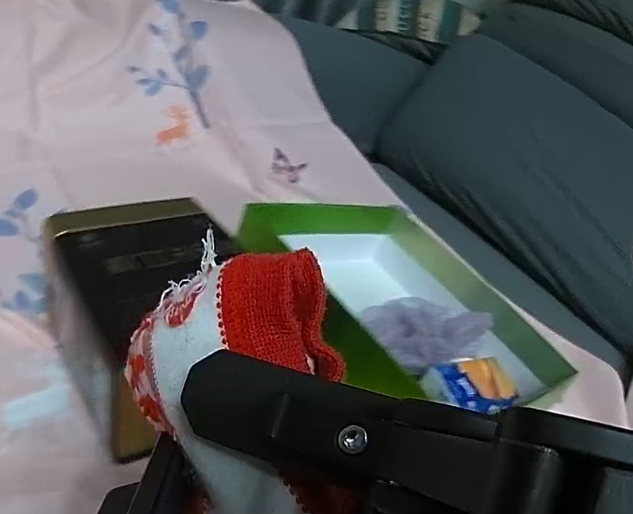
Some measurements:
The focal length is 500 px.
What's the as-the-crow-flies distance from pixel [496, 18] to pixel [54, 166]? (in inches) 37.9 inches
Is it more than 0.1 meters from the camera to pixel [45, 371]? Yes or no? yes
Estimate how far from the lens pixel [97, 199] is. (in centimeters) 48.2 centimeters
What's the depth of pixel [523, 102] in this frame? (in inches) 32.5 inches
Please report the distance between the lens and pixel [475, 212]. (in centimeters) 81.9 centimeters
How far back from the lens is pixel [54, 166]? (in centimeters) 50.6 centimeters
